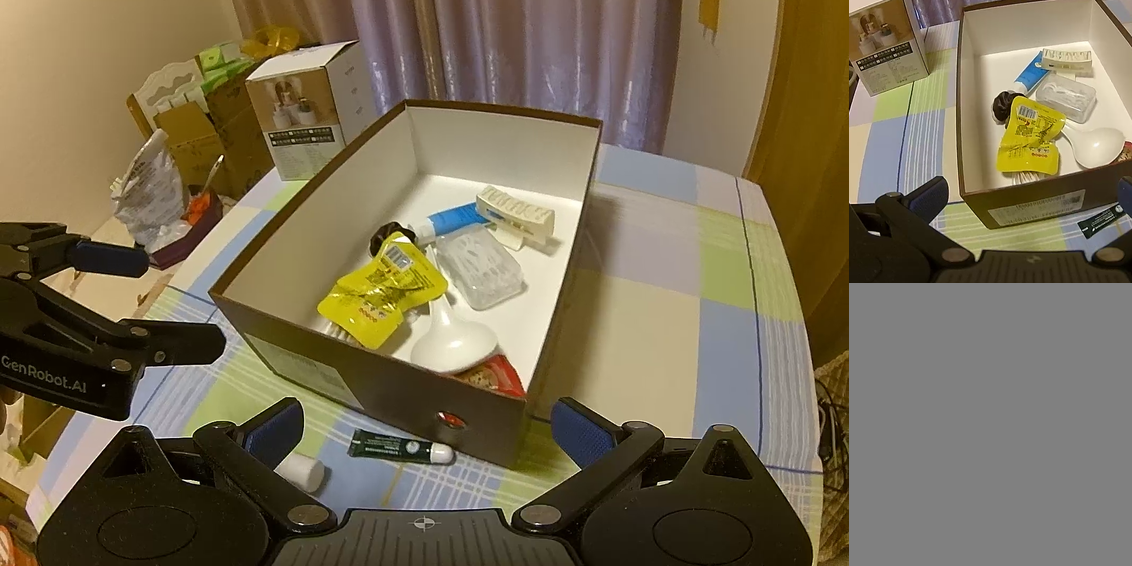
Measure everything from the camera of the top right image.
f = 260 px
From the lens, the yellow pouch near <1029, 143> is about 33 centimeters away.
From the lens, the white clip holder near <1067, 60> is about 40 centimeters away.
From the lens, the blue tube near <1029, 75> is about 41 centimeters away.
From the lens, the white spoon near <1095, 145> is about 33 centimeters away.
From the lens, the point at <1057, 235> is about 30 centimeters away.
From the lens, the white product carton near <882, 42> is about 40 centimeters away.
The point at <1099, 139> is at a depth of 33 centimeters.
